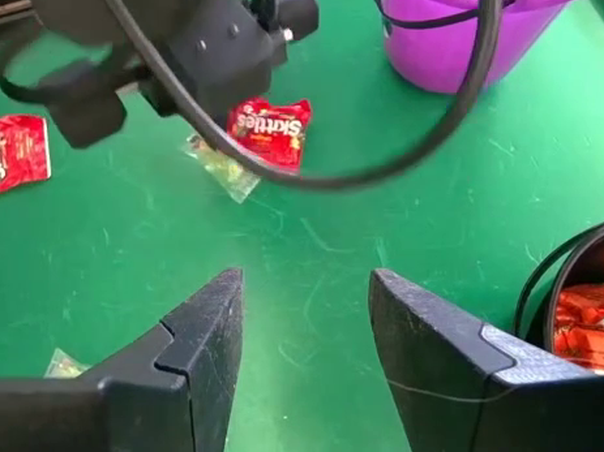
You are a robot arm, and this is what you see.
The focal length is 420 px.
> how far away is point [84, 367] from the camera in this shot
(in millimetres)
320 mm
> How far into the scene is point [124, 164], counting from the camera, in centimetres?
38 cm
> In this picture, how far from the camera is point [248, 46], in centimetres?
22 cm
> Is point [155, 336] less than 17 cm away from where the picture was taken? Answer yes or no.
yes
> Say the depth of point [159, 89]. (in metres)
0.26 m
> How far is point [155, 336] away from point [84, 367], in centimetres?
30 cm
